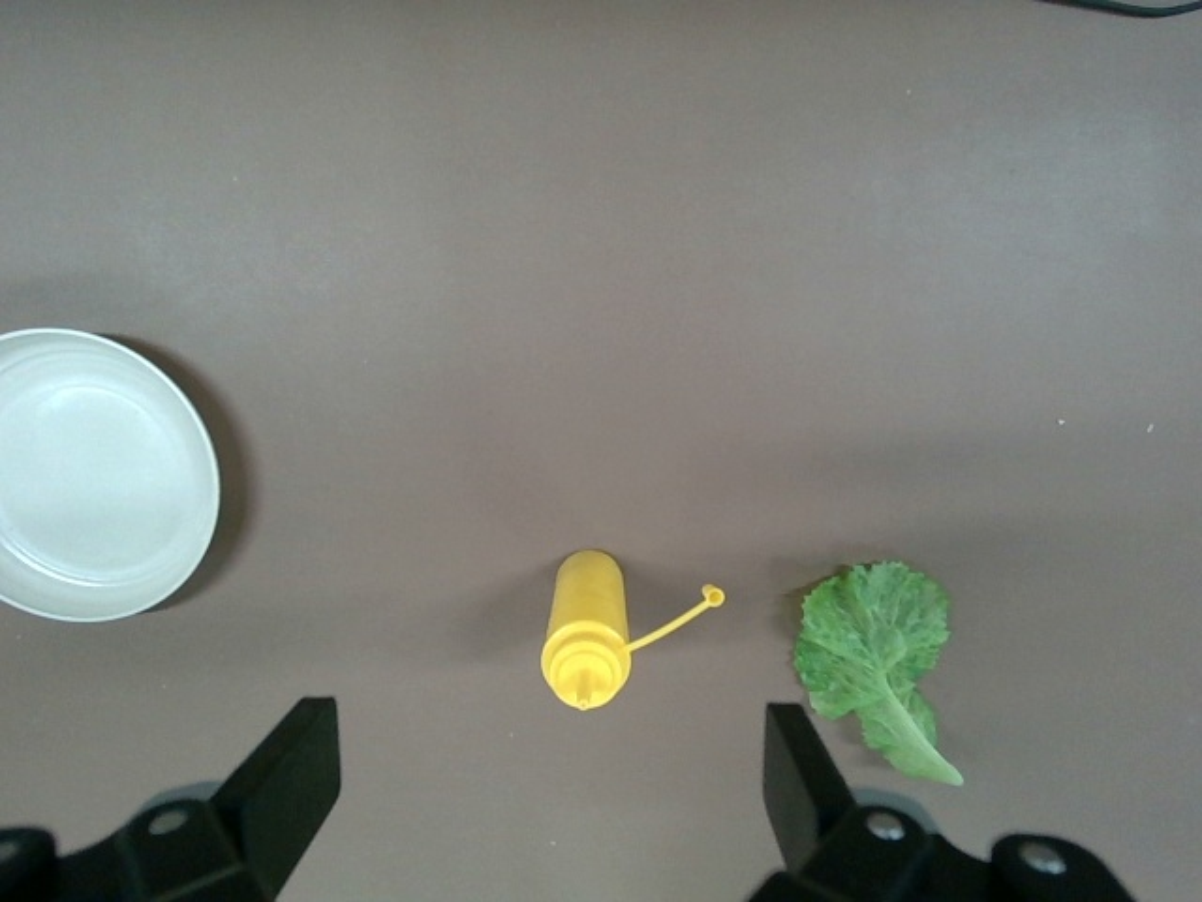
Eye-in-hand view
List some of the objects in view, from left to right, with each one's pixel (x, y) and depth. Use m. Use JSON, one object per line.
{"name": "white plate", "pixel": [109, 485], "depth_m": 0.499}
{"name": "yellow squeeze bottle", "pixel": [586, 653], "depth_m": 0.374}
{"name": "green lettuce leaf", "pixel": [868, 634], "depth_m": 0.511}

